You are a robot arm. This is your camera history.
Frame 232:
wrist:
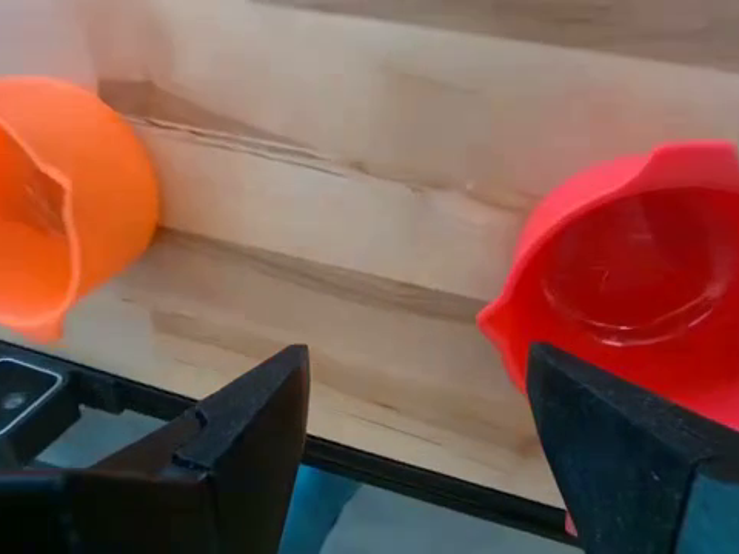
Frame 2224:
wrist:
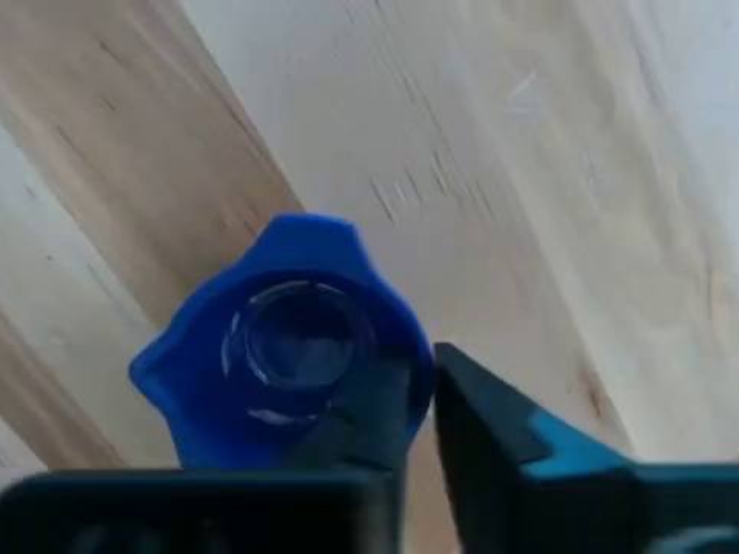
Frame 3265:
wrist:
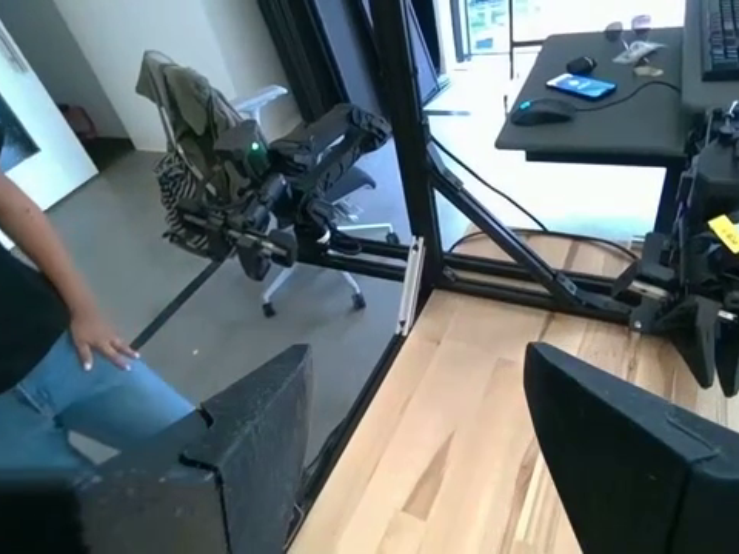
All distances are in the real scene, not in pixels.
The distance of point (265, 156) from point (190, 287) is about 180.3 cm.
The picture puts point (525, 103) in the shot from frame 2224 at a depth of 11.1 cm.
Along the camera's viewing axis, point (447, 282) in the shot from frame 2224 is 12.0 cm out.
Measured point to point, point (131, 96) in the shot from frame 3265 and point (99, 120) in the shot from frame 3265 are 58.5 cm apart.
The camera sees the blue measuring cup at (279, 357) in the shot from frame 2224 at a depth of 11.8 cm.
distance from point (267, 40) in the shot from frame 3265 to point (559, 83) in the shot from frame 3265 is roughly 261.8 cm
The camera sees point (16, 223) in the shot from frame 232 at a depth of 20.3 cm.
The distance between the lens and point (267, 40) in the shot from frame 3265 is 325.0 cm.
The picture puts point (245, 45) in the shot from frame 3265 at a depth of 312.7 cm.
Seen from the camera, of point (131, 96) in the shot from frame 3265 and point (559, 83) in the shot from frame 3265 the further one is point (131, 96) in the shot from frame 3265.
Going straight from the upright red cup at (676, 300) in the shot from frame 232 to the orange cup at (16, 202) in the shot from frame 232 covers 25.5 cm.
